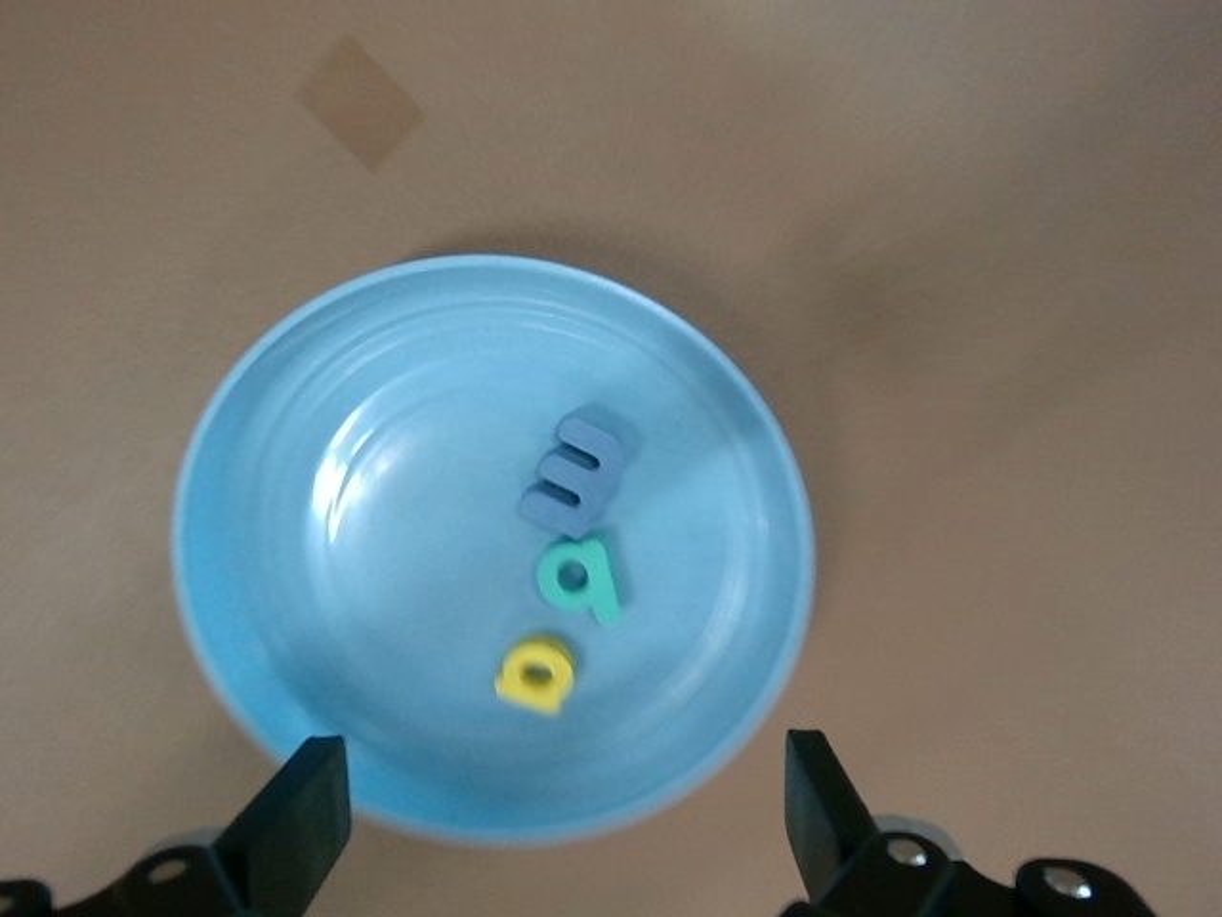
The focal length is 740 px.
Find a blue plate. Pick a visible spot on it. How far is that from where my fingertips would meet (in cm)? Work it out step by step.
Where the fingertips would meet: pixel (570, 746), depth ≈ 16.4 cm
Blue plate: pixel (361, 516), depth ≈ 24.5 cm
Forward = object depth − fingertip depth = 24.5 − 16.4 = 8.1 cm
Right of the fingertips ≈ -7.4 cm
Down from the fingertips ≈ -4.6 cm
Total distance = √(forward² + right² + down²) = √(8.1² + (-7.4)² + (-4.6)²) = 11.9 cm
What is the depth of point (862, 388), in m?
0.243
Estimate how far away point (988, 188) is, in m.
0.227
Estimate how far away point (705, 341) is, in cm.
21.4
